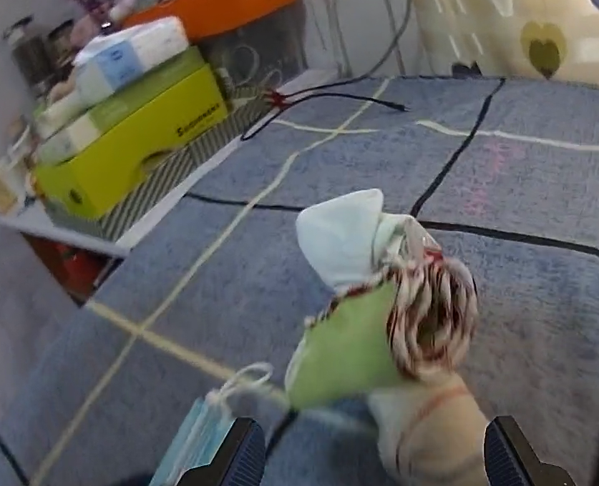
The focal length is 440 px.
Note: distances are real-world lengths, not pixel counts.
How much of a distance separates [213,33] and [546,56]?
0.46m

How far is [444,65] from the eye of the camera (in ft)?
1.76

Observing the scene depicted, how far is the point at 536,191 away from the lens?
30.9cm

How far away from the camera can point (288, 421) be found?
0.23 m

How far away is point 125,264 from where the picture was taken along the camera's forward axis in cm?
42.5

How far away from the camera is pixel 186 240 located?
416 millimetres

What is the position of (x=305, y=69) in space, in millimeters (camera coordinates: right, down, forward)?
(3, -327, 785)

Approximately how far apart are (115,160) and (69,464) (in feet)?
1.25

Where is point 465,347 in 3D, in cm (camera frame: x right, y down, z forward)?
(6.2, 3.9, 15.3)

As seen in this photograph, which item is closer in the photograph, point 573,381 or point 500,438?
point 500,438

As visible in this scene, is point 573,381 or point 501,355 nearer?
point 573,381

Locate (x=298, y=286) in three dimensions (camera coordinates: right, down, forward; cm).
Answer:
(-0.1, 3.1, 31.2)

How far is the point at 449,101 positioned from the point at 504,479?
46.5cm

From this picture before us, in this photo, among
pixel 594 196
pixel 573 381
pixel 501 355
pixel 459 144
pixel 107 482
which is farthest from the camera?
pixel 459 144

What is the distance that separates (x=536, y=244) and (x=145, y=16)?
658 mm

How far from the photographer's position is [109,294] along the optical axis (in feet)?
1.29

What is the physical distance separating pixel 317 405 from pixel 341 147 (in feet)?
0.99

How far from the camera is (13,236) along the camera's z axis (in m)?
0.95

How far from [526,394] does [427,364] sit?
89mm

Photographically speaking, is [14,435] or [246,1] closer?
[14,435]

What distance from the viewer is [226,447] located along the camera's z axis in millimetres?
96

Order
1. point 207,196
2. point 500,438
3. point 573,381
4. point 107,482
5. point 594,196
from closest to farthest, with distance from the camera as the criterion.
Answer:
1. point 500,438
2. point 573,381
3. point 107,482
4. point 594,196
5. point 207,196

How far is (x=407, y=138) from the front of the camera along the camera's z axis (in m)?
0.43
